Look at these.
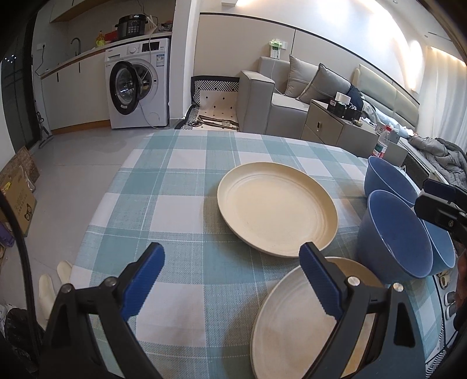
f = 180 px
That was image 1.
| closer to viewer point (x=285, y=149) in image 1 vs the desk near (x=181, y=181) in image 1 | The desk near (x=181, y=181) in image 1 |
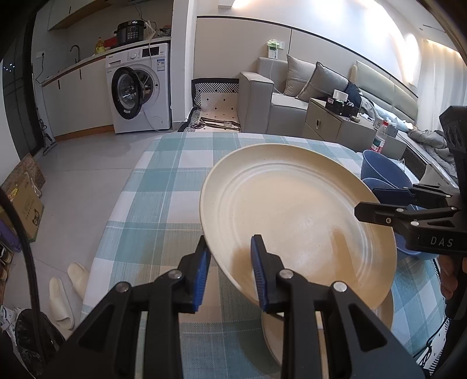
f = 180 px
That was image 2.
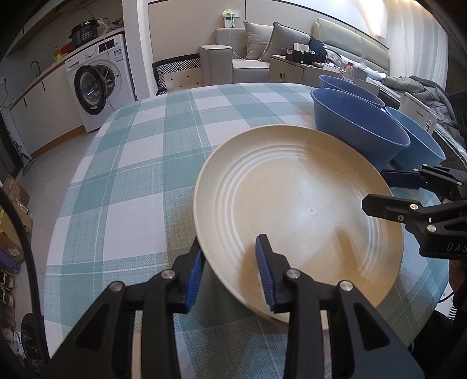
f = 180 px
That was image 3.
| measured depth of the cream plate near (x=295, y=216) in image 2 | 0.163 meters |
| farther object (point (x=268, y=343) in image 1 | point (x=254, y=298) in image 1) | Point (x=254, y=298) in image 1 |
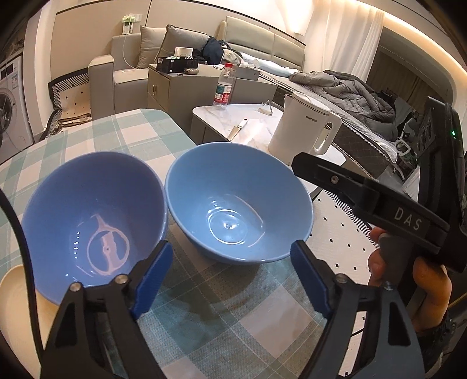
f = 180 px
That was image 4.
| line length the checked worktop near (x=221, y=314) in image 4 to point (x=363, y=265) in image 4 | 1.047 meters |
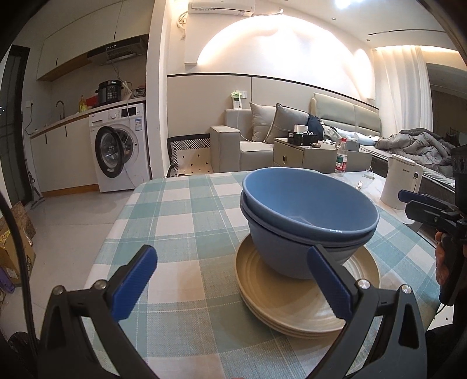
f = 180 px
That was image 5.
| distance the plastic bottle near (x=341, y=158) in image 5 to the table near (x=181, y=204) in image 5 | 0.900 meters |
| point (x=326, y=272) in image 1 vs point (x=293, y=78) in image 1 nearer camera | Point (x=326, y=272) in image 1 |
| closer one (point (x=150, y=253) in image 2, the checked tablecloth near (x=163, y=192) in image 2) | Point (x=150, y=253) in image 2 |
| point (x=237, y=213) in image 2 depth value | 0.153 meters |
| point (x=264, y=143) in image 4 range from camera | 0.627 meters |
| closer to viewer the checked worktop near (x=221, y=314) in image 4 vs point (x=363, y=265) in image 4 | The checked worktop near (x=221, y=314) in image 4 |
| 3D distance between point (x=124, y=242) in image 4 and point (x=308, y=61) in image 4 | 3.711 meters |
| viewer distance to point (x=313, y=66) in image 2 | 1.356 meters |
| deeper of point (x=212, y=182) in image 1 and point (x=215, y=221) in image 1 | Point (x=212, y=182) in image 1 |
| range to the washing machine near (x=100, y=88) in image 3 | 0.879 meters |
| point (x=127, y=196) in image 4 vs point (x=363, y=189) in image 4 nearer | Point (x=363, y=189) in image 4 |
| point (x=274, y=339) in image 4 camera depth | 0.155 meters |
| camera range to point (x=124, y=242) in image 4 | 0.175 meters |
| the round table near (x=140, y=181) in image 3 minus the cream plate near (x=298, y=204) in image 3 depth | 0.052 meters |
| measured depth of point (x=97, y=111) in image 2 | 1.348 meters |
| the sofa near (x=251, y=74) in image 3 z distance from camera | 1.163 meters |
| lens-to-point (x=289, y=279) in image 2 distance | 0.072 meters |
